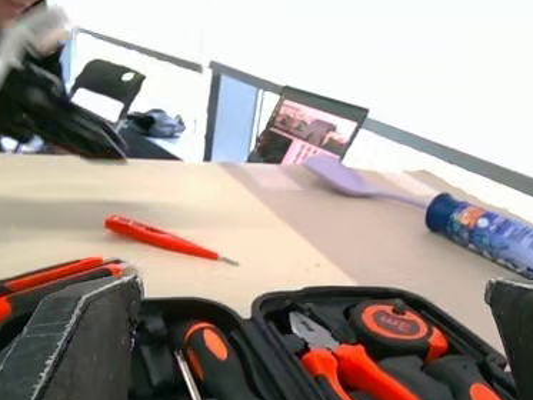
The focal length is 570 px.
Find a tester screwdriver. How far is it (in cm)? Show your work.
Location: (215, 362)
Edge pixels: (205, 391), (243, 371)
Span in the image = √((243 - 205)² + (391 - 371)²) = 43 px
Physical span ≈ 2.3 cm
Depth = focal length · physical span / span in the image = 570 · 2.3 / 43 = 30.5 cm
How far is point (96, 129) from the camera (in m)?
0.470
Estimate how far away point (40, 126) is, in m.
0.451
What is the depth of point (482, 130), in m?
0.969
